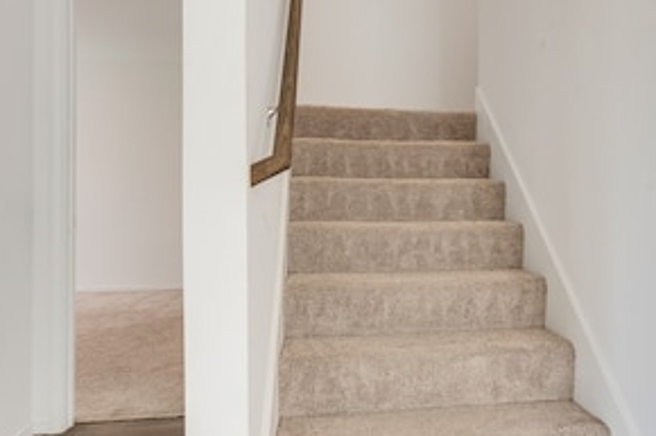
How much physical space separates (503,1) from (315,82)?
1.62 metres

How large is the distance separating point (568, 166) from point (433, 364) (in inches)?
30.6

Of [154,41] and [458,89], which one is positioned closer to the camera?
[458,89]

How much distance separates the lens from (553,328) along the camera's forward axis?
206cm

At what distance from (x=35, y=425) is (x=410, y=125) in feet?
7.15

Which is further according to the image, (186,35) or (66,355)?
(66,355)

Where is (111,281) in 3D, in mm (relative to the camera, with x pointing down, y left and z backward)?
(570, 1925, -6271)

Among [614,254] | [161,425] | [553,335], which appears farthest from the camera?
[161,425]

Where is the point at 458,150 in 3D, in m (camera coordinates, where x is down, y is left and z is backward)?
(-0.32, -0.63, -2.87)

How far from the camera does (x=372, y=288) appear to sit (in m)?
2.13

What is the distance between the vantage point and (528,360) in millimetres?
1900

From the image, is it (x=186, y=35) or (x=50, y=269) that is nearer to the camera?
(x=186, y=35)

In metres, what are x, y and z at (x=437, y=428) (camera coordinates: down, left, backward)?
(0.59, -0.32, -1.77)

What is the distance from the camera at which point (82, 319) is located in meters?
5.12

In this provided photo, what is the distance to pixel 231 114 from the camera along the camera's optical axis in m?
1.27

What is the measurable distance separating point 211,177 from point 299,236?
3.64 feet

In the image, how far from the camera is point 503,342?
197 cm

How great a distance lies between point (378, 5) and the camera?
3957mm

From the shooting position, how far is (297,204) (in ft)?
8.56

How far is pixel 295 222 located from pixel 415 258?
0.51 metres

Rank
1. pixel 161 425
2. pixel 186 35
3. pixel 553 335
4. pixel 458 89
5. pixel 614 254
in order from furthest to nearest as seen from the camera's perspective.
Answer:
pixel 458 89, pixel 161 425, pixel 553 335, pixel 614 254, pixel 186 35

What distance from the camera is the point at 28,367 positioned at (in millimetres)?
3011

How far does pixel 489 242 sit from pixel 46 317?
1986 millimetres
